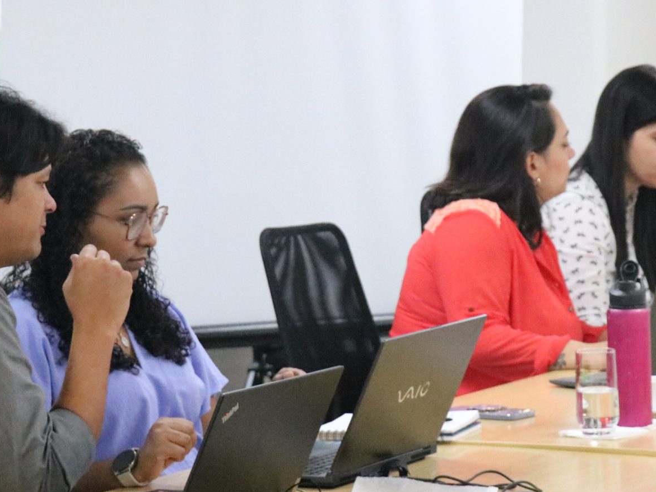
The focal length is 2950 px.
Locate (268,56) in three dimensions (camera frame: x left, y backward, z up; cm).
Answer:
(16, -817, 53)

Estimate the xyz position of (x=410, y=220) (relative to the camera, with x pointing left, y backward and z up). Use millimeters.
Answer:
(-241, -8650, 75)

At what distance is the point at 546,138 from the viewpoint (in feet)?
20.4

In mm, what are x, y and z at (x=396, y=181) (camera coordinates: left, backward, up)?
(-201, -8592, 188)

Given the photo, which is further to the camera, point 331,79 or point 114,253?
point 331,79

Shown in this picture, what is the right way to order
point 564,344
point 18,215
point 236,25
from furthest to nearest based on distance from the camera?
1. point 236,25
2. point 564,344
3. point 18,215

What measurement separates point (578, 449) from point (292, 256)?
2.33 m

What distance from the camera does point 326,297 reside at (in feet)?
22.7

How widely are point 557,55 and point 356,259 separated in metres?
1.94

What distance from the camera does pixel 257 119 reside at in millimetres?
8144

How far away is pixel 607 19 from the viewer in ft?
33.1

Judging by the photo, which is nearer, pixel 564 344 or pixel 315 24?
pixel 564 344

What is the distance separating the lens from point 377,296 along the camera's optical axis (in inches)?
335

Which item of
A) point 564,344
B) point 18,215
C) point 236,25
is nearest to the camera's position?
point 18,215

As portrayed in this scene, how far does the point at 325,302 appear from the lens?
692 centimetres

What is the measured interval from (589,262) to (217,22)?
1.74 m

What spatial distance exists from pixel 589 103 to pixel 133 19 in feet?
8.81

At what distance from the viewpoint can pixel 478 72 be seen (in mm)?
8819

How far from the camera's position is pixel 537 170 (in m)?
6.27

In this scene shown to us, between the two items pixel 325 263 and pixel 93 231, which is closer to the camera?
pixel 93 231

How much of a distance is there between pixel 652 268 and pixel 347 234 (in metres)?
1.75

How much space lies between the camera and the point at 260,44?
8146mm

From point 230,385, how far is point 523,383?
3151 mm
